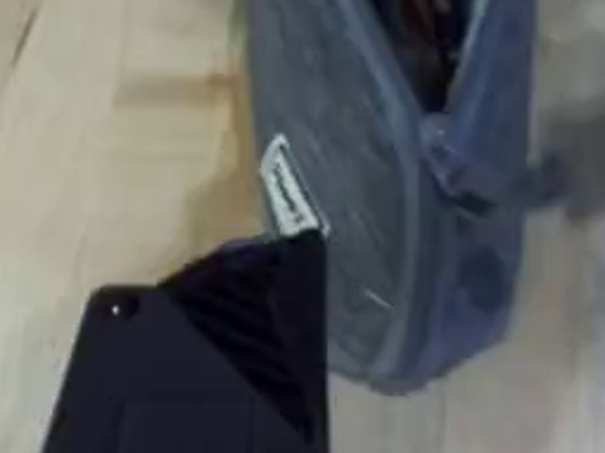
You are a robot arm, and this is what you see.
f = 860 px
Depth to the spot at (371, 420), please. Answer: about 280 millimeters
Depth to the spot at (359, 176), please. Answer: about 235 millimeters
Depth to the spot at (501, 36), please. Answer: about 251 millimeters
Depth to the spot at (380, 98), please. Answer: about 227 millimeters
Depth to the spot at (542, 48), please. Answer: about 344 millimeters
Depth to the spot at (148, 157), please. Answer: about 327 millimeters
